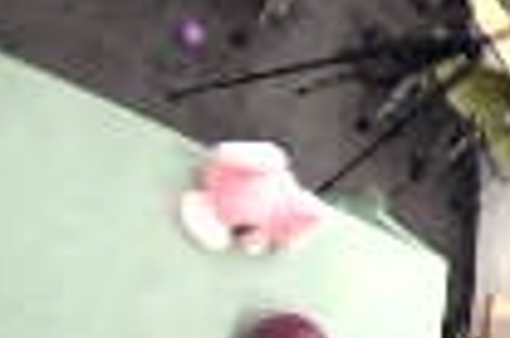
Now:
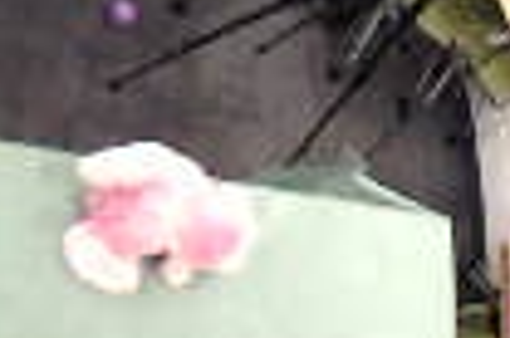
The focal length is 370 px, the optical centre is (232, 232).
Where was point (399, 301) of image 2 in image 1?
[398, 316]
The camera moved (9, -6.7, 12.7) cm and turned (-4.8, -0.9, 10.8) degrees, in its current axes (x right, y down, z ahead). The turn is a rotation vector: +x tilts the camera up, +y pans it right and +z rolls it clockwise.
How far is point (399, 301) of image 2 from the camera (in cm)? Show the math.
In image 1: (398, 316)
Lens distortion: too large to triangulate
Depth: about 56.6 cm
